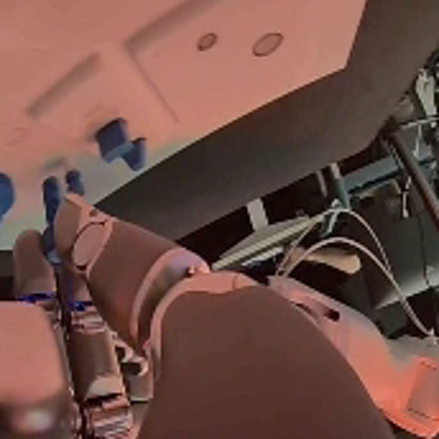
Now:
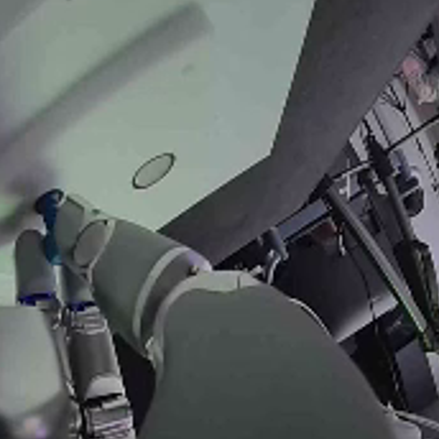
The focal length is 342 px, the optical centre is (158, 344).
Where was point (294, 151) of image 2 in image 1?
[364, 75]
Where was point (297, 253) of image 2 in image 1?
[359, 210]
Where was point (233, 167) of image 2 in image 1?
[316, 69]
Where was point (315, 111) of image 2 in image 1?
[382, 39]
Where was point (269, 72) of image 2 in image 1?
out of view
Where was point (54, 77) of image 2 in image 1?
out of view
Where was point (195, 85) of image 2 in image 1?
out of view
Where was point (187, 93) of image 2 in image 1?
out of view
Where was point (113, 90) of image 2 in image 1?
out of view
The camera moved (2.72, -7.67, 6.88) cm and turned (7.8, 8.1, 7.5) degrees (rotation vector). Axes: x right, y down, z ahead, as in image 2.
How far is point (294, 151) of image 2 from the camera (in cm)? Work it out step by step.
Same point in image 1: (364, 75)
Lens distortion: too large to triangulate
Depth by eye ≈ 27.1 cm
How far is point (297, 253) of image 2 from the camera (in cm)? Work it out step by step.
Same point in image 1: (359, 210)
Lens distortion: too large to triangulate
Depth by eye ≈ 148.6 cm
